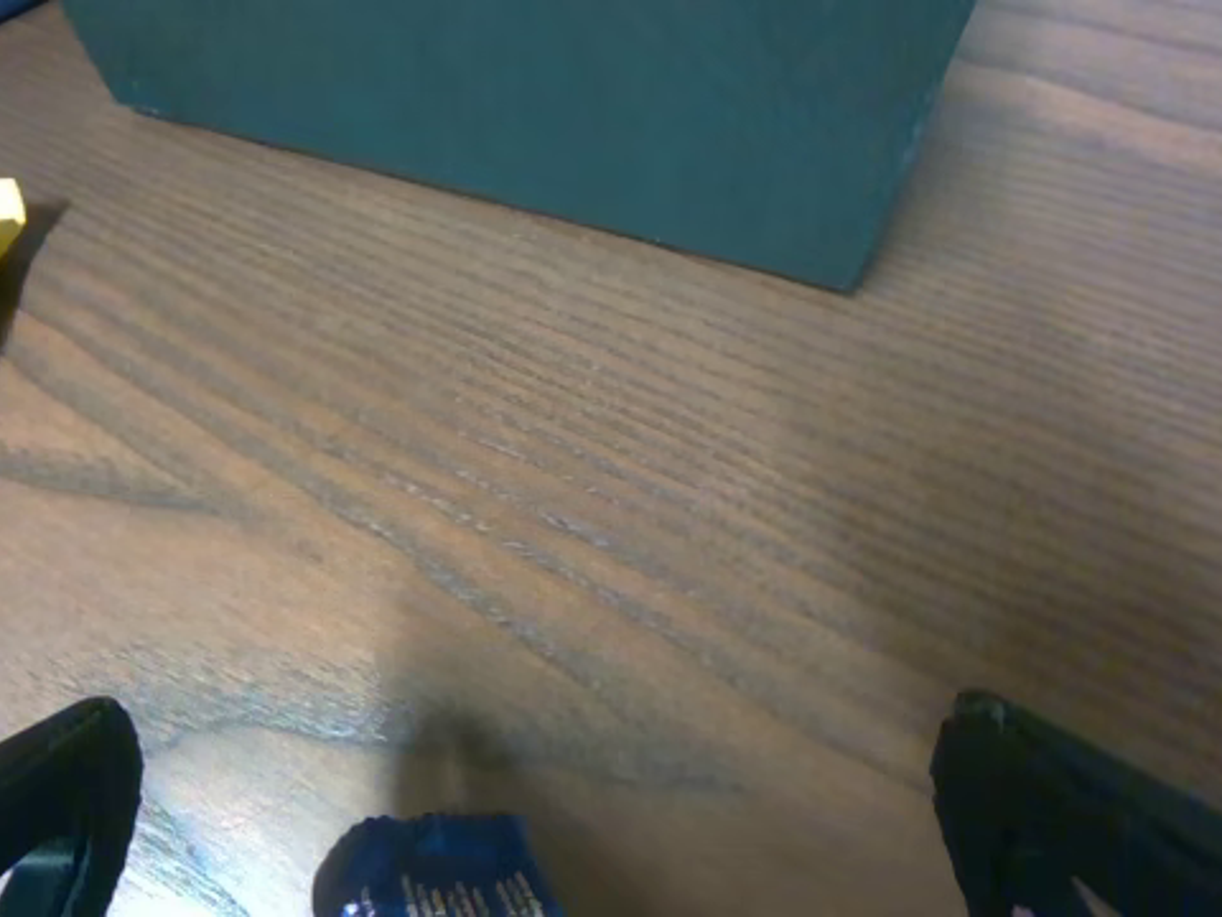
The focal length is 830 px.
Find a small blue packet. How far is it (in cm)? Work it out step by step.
Position in the image: (439, 864)
Endpoints: (324, 866), (535, 866)
Apparent size = 535 - 324 = 211 px
True size ≈ 3.1 cm
Distance from the camera = focal length · true size / apparent size = 830 · 3.1 / 211 = 12.2 cm
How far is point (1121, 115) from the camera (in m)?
0.206
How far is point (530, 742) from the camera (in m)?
0.145
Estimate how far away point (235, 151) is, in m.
0.219
